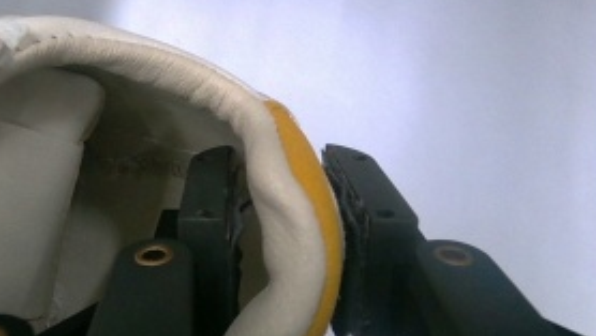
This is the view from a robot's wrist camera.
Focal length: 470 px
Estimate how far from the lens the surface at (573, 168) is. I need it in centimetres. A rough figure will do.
The depth is 19 cm.
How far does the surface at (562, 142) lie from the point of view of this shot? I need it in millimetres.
It's 192 mm away.
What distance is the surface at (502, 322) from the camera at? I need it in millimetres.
Approximately 62 mm.
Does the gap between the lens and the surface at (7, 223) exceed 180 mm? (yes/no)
no
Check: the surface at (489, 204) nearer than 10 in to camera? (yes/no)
yes
